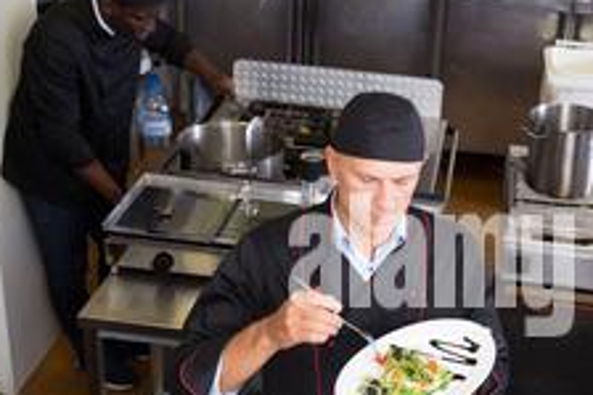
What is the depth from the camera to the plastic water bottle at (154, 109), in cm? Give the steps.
Opposite edges: (149, 71), (161, 147)
Actual size across the line of sight ≈ 27.7 cm
Apparent size = sqrt((161 - 149)^2 + (147 - 71)^2) = 77 px
Focal length ≈ 1050 px
Distance from the camera = focal length * actual size / apparent size = 1050 * 27.7 / 77 = 377.7 cm
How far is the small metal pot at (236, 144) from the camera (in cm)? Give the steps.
Opposite edges: (176, 148), (283, 148)
Actual size across the line of sight ≈ 33.6 cm
Apparent size = 283 - 176 = 107 px
Distance from the camera = focal length * actual size / apparent size = 1050 * 33.6 / 107 = 329.7 cm
